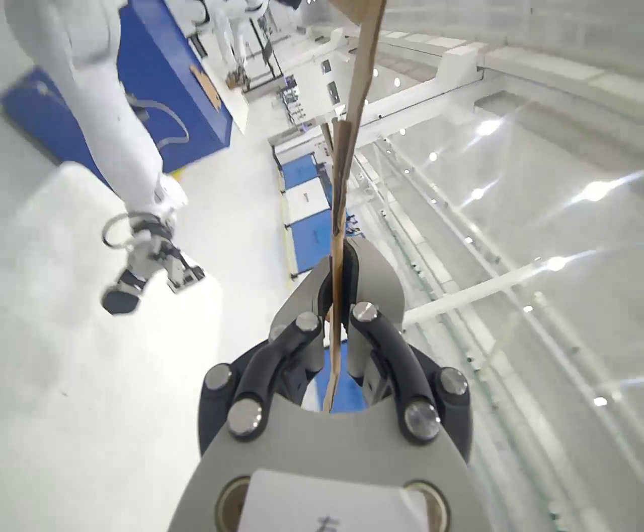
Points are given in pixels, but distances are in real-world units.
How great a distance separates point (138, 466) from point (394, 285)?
653 millimetres

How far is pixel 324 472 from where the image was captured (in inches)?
1.94

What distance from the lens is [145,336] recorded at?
56.8cm

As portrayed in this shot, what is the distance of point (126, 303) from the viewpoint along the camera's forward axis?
39.6 cm

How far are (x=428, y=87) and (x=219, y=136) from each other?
3.74m

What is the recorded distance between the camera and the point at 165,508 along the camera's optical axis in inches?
17.20

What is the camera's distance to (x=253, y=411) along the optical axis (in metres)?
0.06

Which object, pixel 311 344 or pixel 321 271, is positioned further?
pixel 321 271

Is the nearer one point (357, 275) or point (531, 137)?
point (357, 275)

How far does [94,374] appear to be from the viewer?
0.42 m

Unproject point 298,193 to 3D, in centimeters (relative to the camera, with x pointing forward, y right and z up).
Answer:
(525.9, -55.9, 132.5)

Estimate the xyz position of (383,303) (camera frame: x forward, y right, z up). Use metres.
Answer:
(0.095, 0.023, -0.019)

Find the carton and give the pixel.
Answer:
(347, 150)

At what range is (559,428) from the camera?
10.490ft

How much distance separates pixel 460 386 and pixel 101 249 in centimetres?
73.2

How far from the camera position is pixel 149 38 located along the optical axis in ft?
2.79

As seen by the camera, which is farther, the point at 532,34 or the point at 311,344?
the point at 532,34

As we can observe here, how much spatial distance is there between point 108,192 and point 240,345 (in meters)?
2.07
